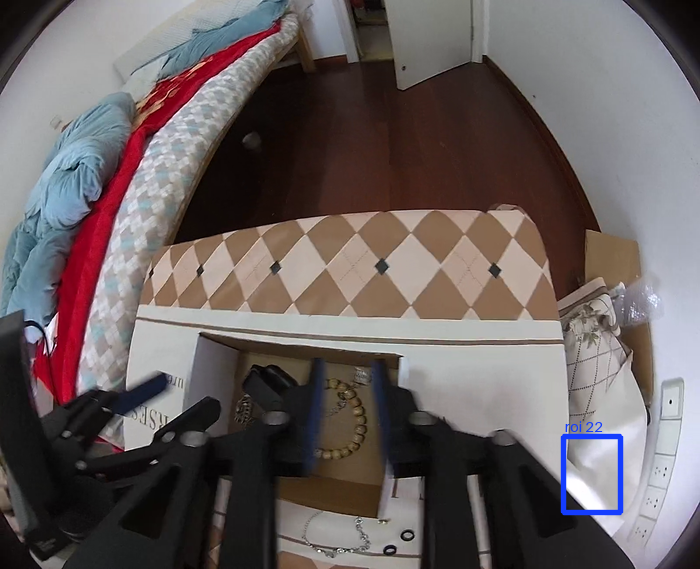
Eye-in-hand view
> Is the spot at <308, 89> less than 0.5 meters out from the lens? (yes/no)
no
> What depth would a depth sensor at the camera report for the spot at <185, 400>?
About 0.192 meters.
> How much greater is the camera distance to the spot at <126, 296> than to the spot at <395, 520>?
I'd say 0.181 meters.
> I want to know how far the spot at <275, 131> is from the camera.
The camera is 1.135 meters from the spot at <275, 131>.
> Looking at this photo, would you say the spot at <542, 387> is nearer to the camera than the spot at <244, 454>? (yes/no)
no
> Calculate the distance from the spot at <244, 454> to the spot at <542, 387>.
Roughly 0.263 meters.
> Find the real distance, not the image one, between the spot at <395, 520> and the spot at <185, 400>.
About 0.221 meters apart.
